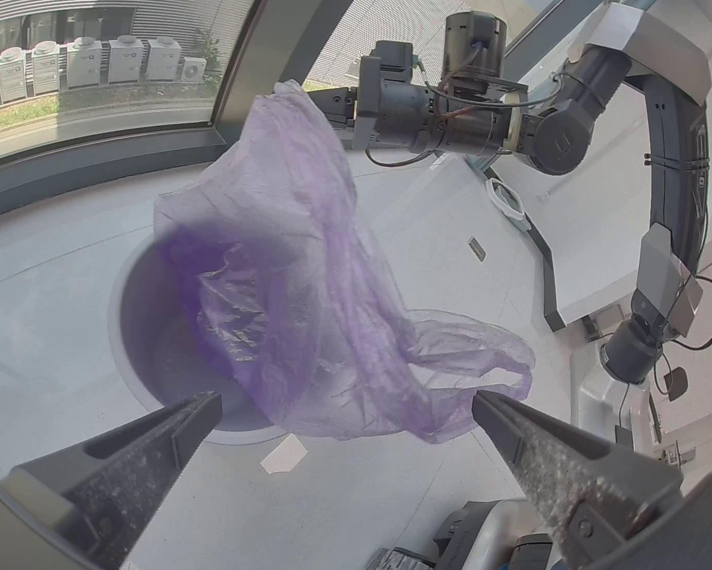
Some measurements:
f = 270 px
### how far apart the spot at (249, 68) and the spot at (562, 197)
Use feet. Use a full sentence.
The actual distance between the spot at (249, 68) and the spot at (562, 197) is close to 9.0 feet.

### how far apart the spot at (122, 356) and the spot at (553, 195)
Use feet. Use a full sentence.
The actual distance between the spot at (122, 356) and the spot at (553, 195) is close to 9.8 feet.

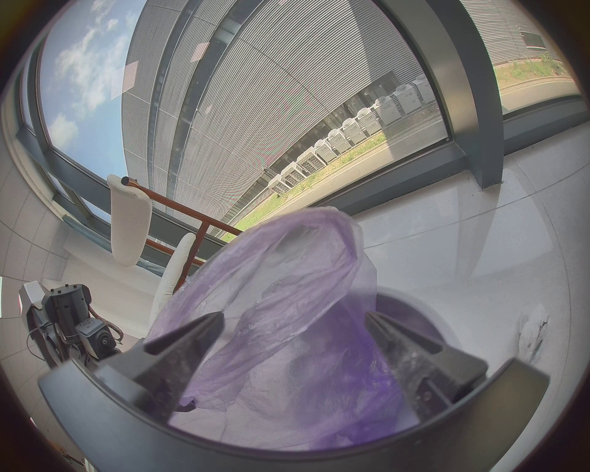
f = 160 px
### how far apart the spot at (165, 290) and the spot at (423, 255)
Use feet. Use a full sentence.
The actual distance between the spot at (165, 290) and the spot at (423, 255) is close to 2.0 feet.

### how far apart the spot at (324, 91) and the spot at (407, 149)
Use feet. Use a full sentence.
The actual distance between the spot at (324, 91) and the spot at (407, 149) is close to 0.9 feet.

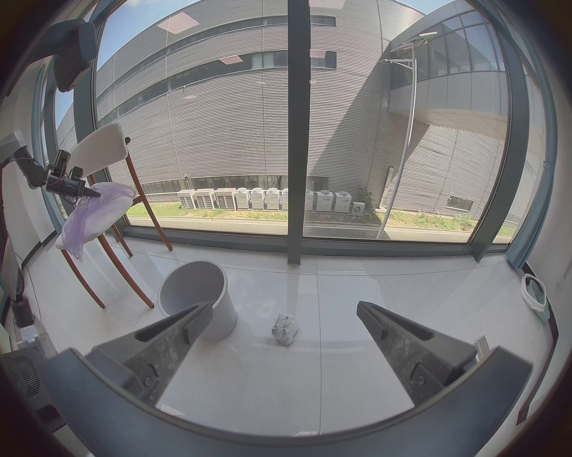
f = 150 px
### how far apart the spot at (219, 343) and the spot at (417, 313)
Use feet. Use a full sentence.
The actual distance between the spot at (219, 343) and the spot at (417, 313) is close to 2.8 feet.

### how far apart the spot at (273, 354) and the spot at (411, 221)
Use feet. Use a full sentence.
The actual distance between the spot at (273, 354) and the spot at (411, 221) is close to 3.2 feet.

